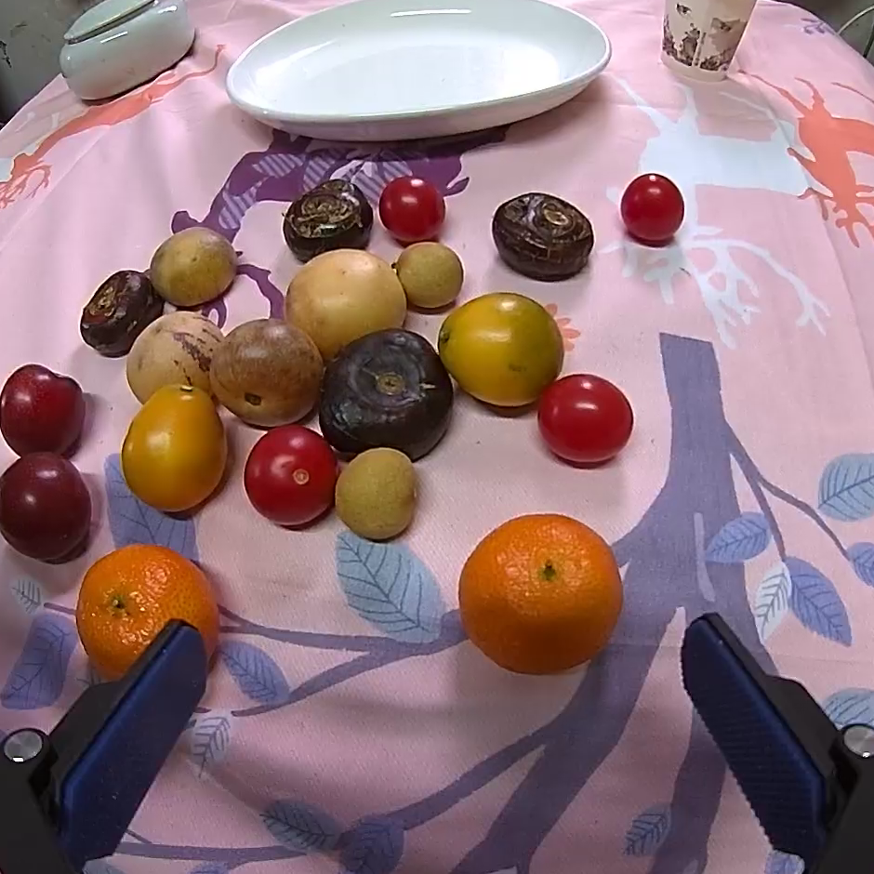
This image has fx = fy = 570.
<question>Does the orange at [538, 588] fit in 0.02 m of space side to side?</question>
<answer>no</answer>
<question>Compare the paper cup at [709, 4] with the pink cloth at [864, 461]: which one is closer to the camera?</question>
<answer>The pink cloth, it seems.</answer>
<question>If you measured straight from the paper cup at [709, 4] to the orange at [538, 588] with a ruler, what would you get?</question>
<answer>My estimate is 0.391 m.</answer>
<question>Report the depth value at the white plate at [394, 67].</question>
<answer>Close to 0.335 m.</answer>
